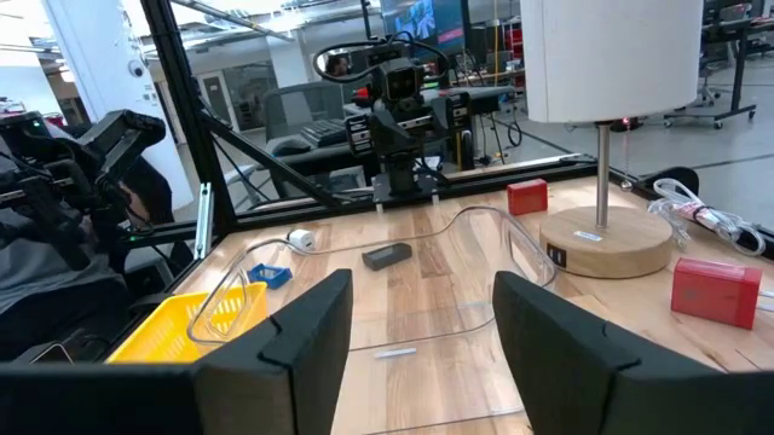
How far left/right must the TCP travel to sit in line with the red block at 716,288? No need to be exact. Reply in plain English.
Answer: The lateral shift required before the jaws line up with the red block at 716,288 is 27 cm right.
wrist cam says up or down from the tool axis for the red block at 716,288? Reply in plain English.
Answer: The gripper, to aim squarely at the red block at 716,288, must move in the image down.
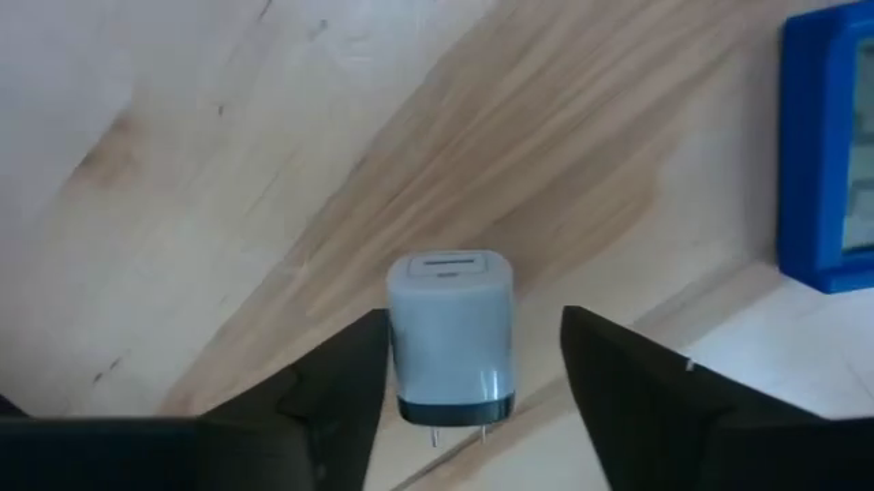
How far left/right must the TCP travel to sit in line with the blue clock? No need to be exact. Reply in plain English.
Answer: The lateral shift required before the jaws line up with the blue clock is 7 cm right.
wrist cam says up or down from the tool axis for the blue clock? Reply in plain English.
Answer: The gripper, to aim squarely at the blue clock, must move in the image up.
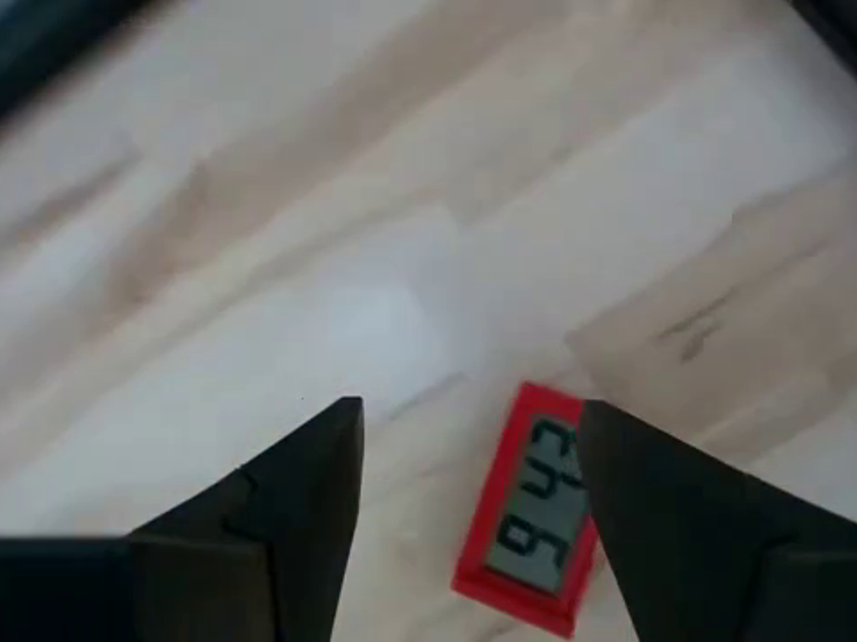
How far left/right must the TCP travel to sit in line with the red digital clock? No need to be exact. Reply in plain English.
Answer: The lateral shift required before the jaws line up with the red digital clock is 2 cm right.
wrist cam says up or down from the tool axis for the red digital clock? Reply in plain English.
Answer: The gripper, to aim squarely at the red digital clock, must move in the image down.
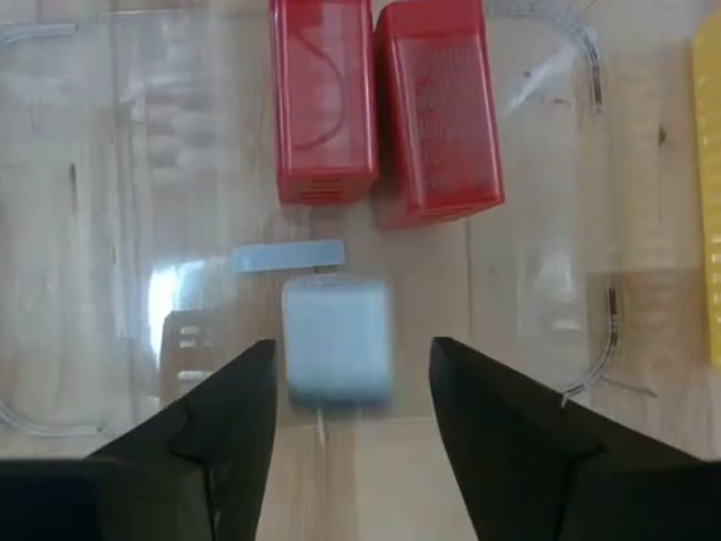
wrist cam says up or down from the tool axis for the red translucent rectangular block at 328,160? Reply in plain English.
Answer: The gripper, to aim squarely at the red translucent rectangular block at 328,160, must move in the image up.
